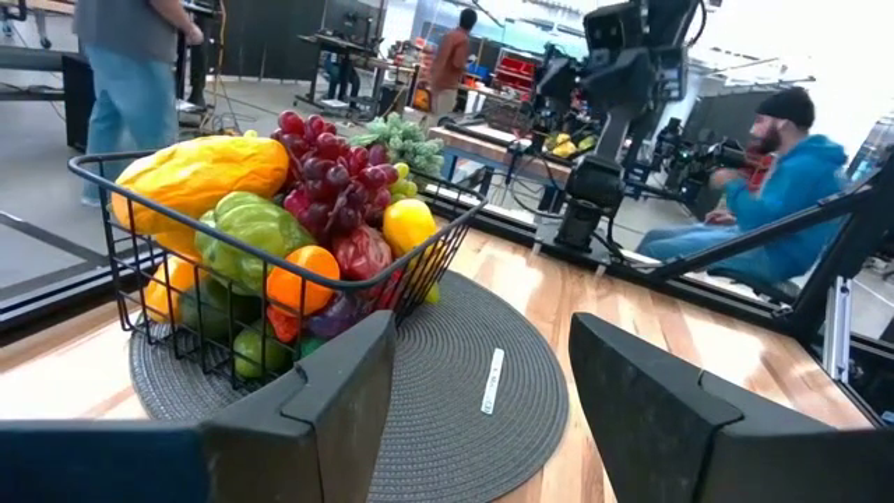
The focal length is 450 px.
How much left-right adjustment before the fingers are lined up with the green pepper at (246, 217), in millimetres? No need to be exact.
Left 134 mm
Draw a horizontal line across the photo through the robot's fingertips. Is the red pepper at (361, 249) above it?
Yes
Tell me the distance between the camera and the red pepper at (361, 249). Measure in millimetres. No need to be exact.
Approx. 313 mm
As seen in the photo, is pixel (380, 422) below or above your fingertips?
Below
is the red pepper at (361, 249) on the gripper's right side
No
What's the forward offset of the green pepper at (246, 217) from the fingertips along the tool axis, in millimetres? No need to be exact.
Approx. 168 mm
